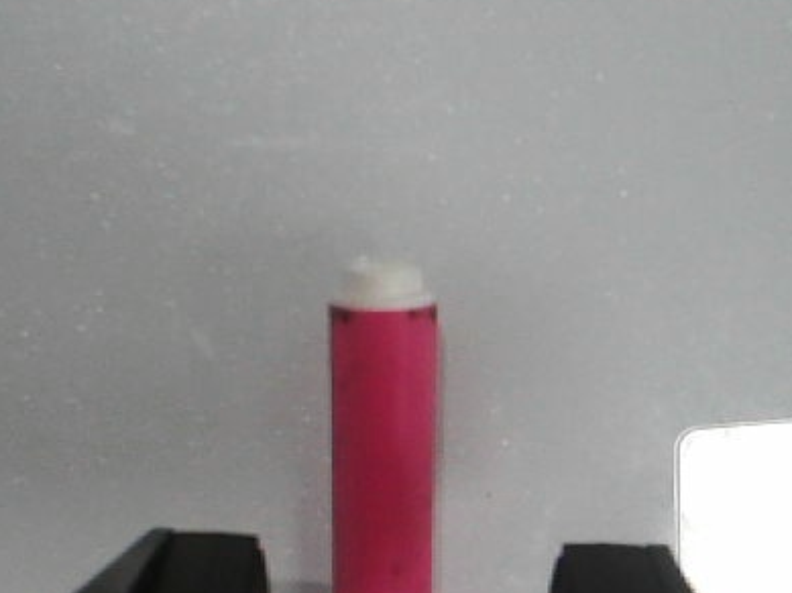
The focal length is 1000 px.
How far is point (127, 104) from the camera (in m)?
0.145
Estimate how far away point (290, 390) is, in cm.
15.3
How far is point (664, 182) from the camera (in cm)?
15.0
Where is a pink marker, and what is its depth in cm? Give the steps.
Position in the image: (385, 314)
Edges: (334, 561), (430, 561)
Size in pixels = 430 - 334 = 96 px
Physical size ~ 1.4 cm
Depth = focal length * physical size / size in pixels = 1000 * 1.4 / 96 = 14.6 cm
